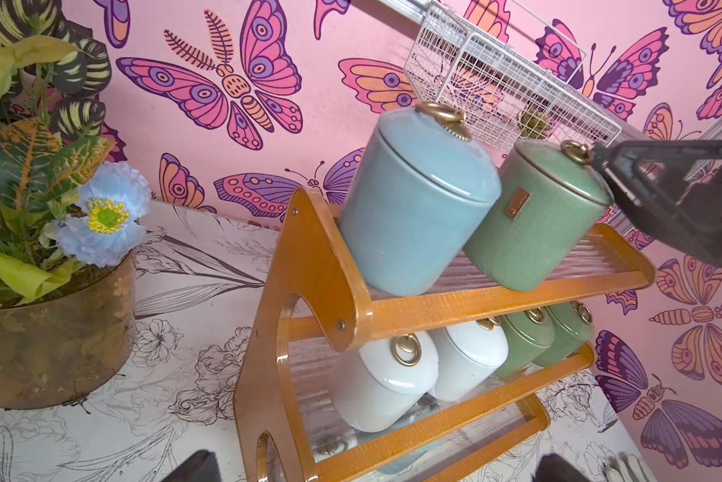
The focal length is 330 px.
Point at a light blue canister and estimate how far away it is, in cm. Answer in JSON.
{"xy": [425, 190], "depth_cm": 15.4}
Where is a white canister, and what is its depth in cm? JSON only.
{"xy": [382, 375], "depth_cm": 23.7}
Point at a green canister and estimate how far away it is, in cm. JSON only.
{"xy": [554, 198], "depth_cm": 21.3}
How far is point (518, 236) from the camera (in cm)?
23.4
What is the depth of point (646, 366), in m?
0.740
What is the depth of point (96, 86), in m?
0.319
